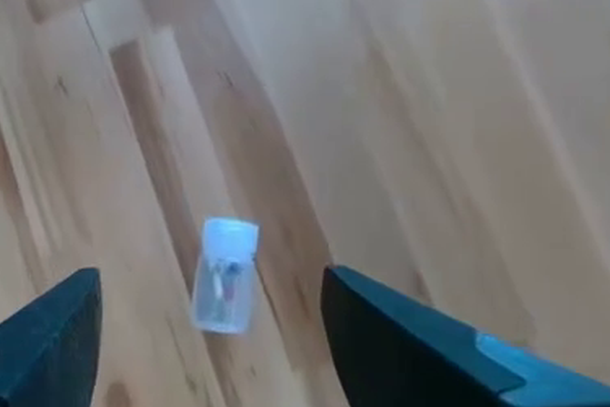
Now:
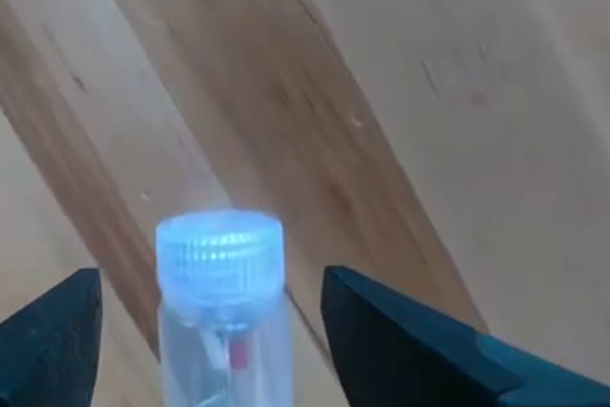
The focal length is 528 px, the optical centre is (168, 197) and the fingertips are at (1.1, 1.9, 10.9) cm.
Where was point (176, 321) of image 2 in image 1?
[206, 264]
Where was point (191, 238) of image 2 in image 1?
[219, 226]
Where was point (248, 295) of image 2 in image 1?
[237, 257]
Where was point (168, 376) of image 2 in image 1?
[194, 302]
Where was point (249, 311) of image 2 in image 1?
[236, 266]
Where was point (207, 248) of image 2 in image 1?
[225, 230]
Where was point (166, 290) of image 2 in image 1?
[204, 247]
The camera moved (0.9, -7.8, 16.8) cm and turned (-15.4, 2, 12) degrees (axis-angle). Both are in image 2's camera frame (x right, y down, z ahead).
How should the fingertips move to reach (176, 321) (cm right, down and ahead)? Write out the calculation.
Match in image 1: (206, 264)
Lens distortion: small
Corrected for the turn = (206, 264) rotated by (15.4, -2, -12) degrees = (186, 115)
Shift in y = 115 - 321 = -206 px
Pixels from centre = 115 - 197 = -82 px
Depth = (focal length * move down - pixels from centre * move ahead) / shift = (528 * (-7.8) - (-82) * 16.8) / (-206) = (-4118.4 - (-1377.6)) / (-206) = -2740.8 / (-206) = 13.3 cm
Right of the camera = (x - centre x) * depth / focal length = (176 - 168) * 13.3 / 528 = 0.2 cm
Down from the camera = (y - centre y) * depth / focal length = (321 - 197) * 13.3 / 528 = 3.1 cm
Offset = (right, down, depth) - fingertips = (0.2, 3.1, 13.3) - (1.1, 1.9, 10.9) = (-0.9, 1.2, 2.4) cm
Between the fingers? no
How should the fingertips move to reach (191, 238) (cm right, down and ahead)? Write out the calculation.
Match in image 1: (219, 226)
Lens distortion: small
Corrected for the turn = (219, 226) rotated by (15.4, -2, -12) degrees = (191, 74)
Shift in y = 74 - 238 = -164 px
Pixels from centre = 74 - 197 = -123 px
Depth = (focal length * move down - pixels from centre * move ahead) / shift = (528 * (-7.8) - (-123) * 16.8) / (-164) = (-4118.4 - (-2066.4)) / (-164) = -2052 / (-164) = 12.5 cm
Right of the camera = (x - centre x) * depth / focal length = (191 - 168) * 12.5 / 528 = 0.5 cm
Down from the camera = (y - centre y) * depth / focal length = (238 - 197) * 12.5 / 528 = 1.0 cm
Offset = (right, down, depth) - fingertips = (0.5, 1.0, 12.5) - (1.1, 1.9, 10.9) = (-0.6, -0.9, 1.6) cm
Between the fingers? no
